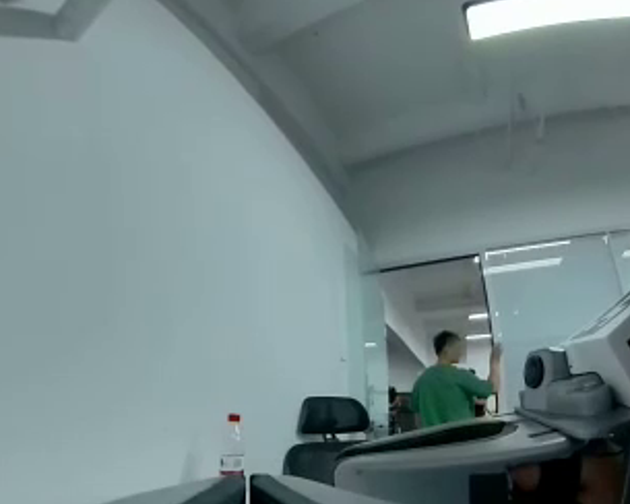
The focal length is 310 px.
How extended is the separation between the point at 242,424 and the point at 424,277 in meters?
2.65

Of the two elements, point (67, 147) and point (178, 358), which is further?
point (178, 358)

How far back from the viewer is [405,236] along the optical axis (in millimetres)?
2896

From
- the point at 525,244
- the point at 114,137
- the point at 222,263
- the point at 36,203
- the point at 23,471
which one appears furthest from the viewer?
the point at 525,244

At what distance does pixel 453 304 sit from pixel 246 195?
3.23m

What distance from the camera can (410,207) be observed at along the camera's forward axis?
2.97 meters

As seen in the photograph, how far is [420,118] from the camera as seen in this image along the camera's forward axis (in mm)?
2807

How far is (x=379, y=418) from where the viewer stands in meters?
2.17

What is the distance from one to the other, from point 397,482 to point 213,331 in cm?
84.3

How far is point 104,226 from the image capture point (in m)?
0.61

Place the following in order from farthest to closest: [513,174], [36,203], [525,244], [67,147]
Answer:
1. [513,174]
2. [525,244]
3. [67,147]
4. [36,203]

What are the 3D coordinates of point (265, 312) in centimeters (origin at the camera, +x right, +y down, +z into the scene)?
(-18.3, 22.7, 114.8)

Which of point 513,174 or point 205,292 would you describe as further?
point 513,174

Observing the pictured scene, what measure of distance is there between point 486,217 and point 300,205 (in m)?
1.85

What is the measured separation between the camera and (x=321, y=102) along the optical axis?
262.5 cm

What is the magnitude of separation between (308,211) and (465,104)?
190.3cm

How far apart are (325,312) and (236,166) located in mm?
913

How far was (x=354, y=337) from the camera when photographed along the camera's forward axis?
211.0 centimetres

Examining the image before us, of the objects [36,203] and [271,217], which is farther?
[271,217]

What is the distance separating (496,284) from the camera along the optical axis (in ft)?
8.18

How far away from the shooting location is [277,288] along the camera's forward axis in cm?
128.2

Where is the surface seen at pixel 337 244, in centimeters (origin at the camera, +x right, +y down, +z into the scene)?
(15.3, -5.0, 215.6)

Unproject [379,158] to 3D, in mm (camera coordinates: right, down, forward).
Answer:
(653, -952, 3256)
